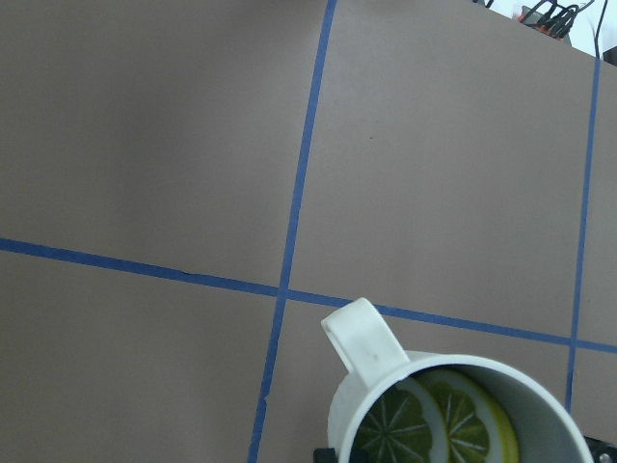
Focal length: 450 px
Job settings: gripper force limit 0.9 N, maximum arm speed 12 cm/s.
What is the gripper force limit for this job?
The gripper force limit is 0.9 N.
Tell me how far into the scene point (114, 204) sits, measured from the camera. Measure in millimeters. A rough figure will do. Don't use digits.
four hundred eight millimetres
How distant is the spot @ (429, 430) from point (114, 204)? Measure in millimeters. A rough figure will do. Don't use digits.
three hundred twenty-six millimetres
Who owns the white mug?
The photo can't tell us who owns the mug.
What distance separates the spot @ (429, 430) from the camera? Measure in millimeters. A rough figure will do. Don't use digits.
two hundred twenty-five millimetres
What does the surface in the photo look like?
It is a flat, grey-brown surface marked with a grid of blue lines.
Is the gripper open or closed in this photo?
I can't tell, because the gripper's fingers can't be clearly made out in this photo.
Compare the depth of point (117, 380) and point (474, 406); which is closer to the camera?
point (474, 406)
